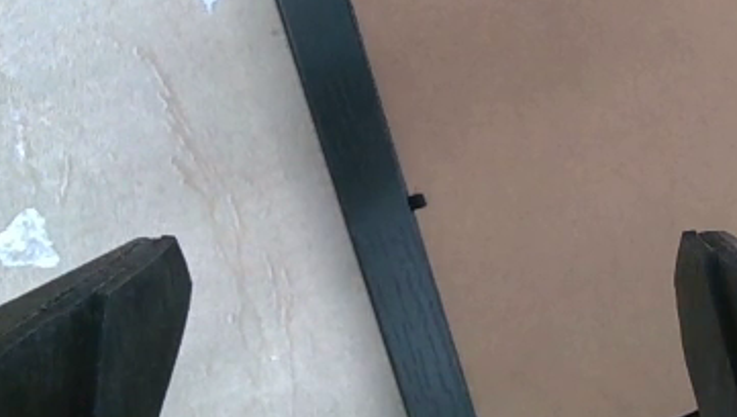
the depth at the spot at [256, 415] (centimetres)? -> 28 centimetres, roughly.
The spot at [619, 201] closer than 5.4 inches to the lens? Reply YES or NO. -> NO
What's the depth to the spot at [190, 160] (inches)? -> 10 inches.
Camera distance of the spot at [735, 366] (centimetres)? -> The depth is 12 centimetres.
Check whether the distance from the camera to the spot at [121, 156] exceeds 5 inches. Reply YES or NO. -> YES
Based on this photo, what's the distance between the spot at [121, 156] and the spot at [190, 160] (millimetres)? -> About 19 millimetres apart.
